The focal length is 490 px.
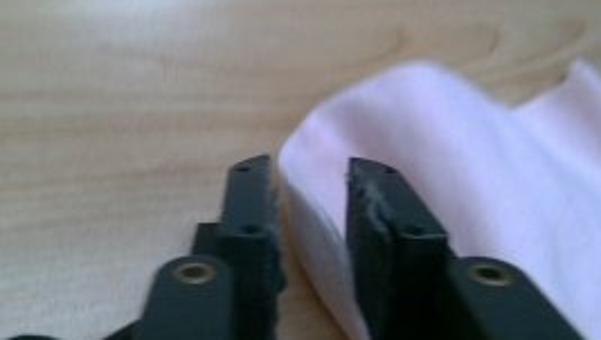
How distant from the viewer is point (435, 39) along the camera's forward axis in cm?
17.5

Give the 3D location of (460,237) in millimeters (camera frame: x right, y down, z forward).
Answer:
(35, 15, 109)

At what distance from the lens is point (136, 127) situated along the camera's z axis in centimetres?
11.8

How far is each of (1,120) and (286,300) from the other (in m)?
0.076

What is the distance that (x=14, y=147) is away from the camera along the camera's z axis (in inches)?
4.12

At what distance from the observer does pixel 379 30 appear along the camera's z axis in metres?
0.167

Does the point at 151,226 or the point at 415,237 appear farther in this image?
the point at 151,226

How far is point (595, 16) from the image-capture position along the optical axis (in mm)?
220

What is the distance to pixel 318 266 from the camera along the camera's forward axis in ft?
0.315

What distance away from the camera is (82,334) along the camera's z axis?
0.298 feet

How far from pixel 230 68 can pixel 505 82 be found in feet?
0.322

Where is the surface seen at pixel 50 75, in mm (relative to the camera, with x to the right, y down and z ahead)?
(-62, -23, 117)

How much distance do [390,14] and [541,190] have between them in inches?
3.15

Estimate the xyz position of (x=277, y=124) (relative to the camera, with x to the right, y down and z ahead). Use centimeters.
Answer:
(-0.6, -1.2, 13.2)

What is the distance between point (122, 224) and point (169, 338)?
5.4 cm

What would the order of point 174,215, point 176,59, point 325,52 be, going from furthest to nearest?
1. point 325,52
2. point 176,59
3. point 174,215

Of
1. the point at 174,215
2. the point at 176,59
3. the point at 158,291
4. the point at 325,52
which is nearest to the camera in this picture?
the point at 158,291

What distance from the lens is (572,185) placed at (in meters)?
0.145

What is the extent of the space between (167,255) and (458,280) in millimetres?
62

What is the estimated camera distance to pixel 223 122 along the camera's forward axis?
127 millimetres

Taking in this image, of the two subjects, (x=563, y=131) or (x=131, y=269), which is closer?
(x=131, y=269)

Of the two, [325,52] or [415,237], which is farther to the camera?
[325,52]

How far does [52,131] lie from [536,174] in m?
0.122
